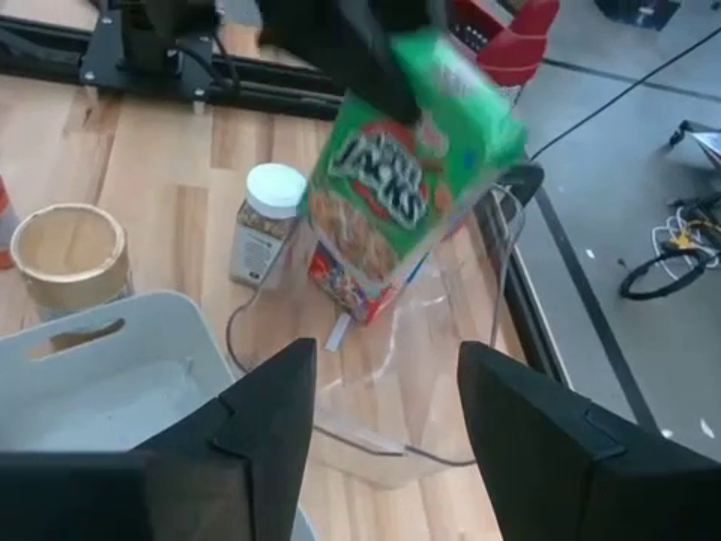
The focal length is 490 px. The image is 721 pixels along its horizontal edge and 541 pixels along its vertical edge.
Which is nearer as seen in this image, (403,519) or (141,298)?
(141,298)

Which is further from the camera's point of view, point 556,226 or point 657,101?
point 657,101

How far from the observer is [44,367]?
11.62 inches

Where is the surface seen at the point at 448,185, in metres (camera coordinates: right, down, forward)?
(0.039, -0.038, 0.221)

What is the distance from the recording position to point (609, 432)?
0.212ft

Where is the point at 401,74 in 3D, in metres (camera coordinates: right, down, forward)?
(0.018, -0.085, 0.211)

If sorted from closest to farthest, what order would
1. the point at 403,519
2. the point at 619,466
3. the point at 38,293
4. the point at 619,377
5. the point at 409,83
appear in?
the point at 619,466, the point at 409,83, the point at 38,293, the point at 403,519, the point at 619,377

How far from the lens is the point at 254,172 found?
35.3 cm

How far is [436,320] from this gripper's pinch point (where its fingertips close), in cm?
35.4

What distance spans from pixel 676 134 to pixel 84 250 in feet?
10.398

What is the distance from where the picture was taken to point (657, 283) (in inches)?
74.51

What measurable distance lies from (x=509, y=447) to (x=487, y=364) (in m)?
0.015

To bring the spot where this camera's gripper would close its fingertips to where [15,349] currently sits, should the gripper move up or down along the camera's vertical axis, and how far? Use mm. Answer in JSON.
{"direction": "down", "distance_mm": 25}

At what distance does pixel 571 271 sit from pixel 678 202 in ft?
3.122

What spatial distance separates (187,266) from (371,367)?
17.8 cm

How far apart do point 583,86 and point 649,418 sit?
6.586ft

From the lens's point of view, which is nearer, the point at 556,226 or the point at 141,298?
the point at 141,298

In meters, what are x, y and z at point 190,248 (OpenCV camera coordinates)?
(-0.149, -0.019, 0.423)

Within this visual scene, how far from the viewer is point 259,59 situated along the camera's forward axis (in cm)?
58.4

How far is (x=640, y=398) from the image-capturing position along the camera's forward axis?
157.0 cm

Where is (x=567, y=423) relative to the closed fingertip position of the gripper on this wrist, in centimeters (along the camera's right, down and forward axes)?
(1.9, 0.2, -4.2)

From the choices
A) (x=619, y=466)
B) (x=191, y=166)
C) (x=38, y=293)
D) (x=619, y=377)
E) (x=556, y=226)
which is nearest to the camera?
(x=619, y=466)

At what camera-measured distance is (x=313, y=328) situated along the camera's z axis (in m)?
0.413

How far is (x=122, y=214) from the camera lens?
0.424m

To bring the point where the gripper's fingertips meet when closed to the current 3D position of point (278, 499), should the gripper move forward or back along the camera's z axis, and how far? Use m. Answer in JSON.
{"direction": "back", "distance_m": 0.035}

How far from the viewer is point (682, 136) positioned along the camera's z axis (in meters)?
2.683

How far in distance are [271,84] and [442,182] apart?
1.366ft
